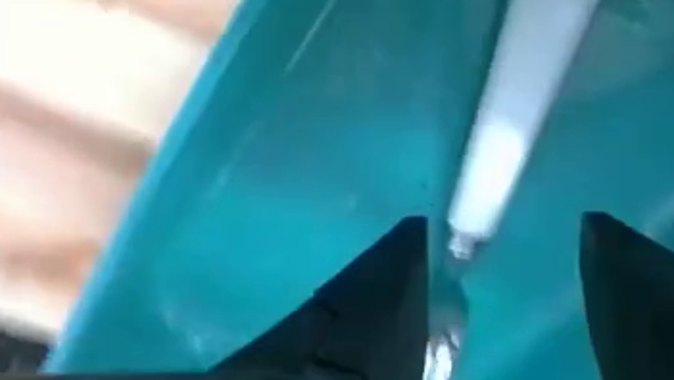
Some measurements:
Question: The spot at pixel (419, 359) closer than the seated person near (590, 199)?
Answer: can't see any seated person

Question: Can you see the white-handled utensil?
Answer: yes

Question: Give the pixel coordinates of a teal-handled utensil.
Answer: no teal-handled utensil visible

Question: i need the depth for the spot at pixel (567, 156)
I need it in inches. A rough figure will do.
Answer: 6

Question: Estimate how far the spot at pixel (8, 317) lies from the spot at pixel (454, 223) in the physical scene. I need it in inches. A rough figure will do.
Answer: 6

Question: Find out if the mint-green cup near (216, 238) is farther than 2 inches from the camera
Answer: not found

